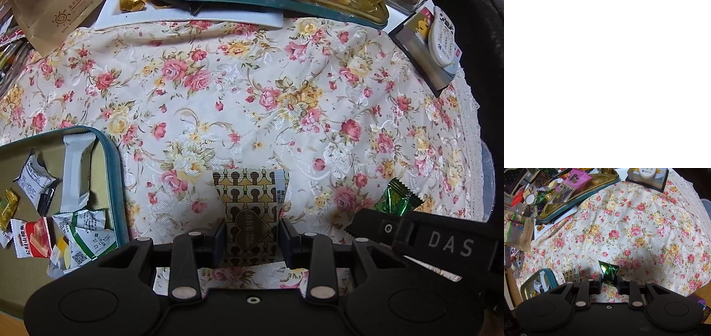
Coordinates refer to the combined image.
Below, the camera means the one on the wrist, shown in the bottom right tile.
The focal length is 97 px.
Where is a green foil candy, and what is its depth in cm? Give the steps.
Location: (609, 272)
Opposite edges: (606, 283), (609, 263)
Size in pixels = √((609 - 606)² + (283 - 263)²) = 20 px
Actual size ≈ 3.1 cm
Distance = focal length × actual size / size in pixels = 97 × 3.1 / 20 = 15.0 cm
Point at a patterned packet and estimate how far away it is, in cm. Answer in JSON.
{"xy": [571, 275], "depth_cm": 26.5}
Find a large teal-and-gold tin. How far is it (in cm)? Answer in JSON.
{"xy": [586, 195], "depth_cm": 24.3}
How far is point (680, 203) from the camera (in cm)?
20.2
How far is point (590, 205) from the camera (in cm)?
25.2
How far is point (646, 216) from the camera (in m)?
0.230
